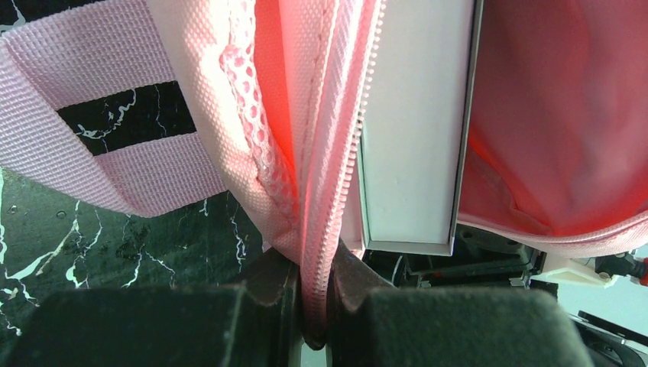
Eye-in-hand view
(1) How far does the surface at [406, 206] lie from the point of view of this shot? Reply in plain English.
Solution: It's 17.2 centimetres away.
(2) How far from the camera would you say the surface at [580, 227] is? Reply in plain English.
Solution: That's 20.1 centimetres.
(3) Which is farther out, the surface at [277, 139] or the surface at [89, 228]? Reply in plain English.
Solution: That's the surface at [89, 228].
(4) Give me the depth of the surface at [306, 46]. Reply in plain English.
Solution: 9.4 centimetres, roughly.
(5) Okay, the surface at [491, 347] versus the surface at [403, 161]: which one's closer to the camera? Reply in plain English.
Solution: The surface at [491, 347], by the look of it.
